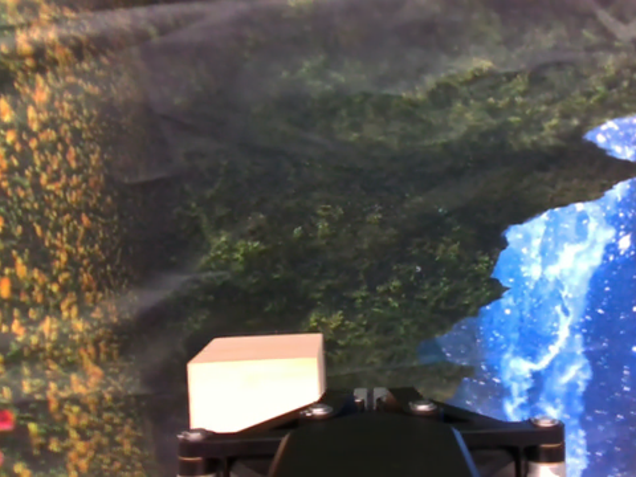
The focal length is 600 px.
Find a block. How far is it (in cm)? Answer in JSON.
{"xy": [255, 379], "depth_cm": 28.1}
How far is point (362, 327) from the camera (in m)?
0.34
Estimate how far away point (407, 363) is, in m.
0.34
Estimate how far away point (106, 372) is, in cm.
33.3
